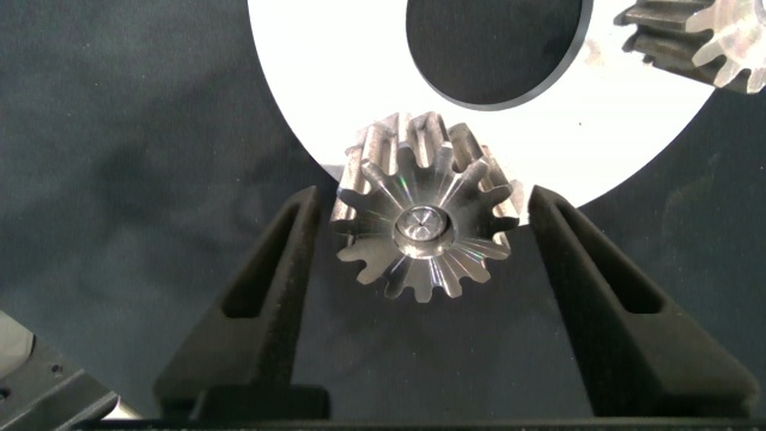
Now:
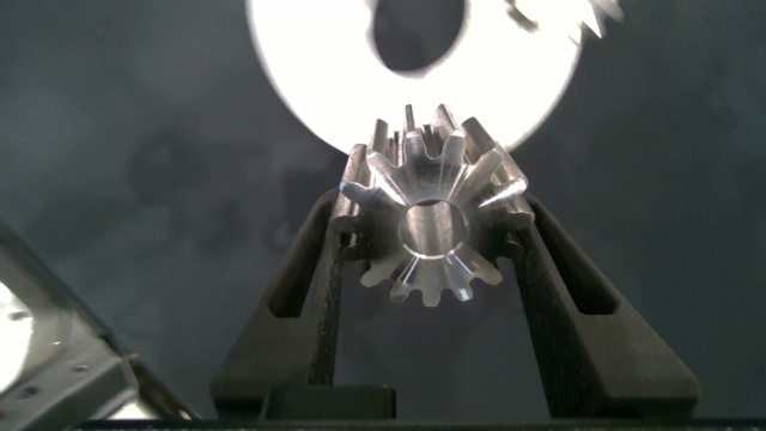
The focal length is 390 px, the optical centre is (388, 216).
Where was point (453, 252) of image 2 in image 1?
moved
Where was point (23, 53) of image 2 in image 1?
out of view
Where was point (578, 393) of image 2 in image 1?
on the gripper
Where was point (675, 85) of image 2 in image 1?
out of view
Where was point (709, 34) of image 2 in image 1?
out of view
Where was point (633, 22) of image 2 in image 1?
out of view
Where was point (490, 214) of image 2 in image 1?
on the gripper
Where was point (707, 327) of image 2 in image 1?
out of view
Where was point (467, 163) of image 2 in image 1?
on the gripper
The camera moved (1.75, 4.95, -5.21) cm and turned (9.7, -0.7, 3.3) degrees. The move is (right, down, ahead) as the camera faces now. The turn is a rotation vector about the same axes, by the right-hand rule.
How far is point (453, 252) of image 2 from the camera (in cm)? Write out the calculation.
Match in image 1: it moved, so can't triangulate
Depth by eye ≈ 10.2 cm
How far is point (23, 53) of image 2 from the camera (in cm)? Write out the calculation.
Match in image 1: out of view, so can't triangulate
Depth by eye ≈ 18.3 cm
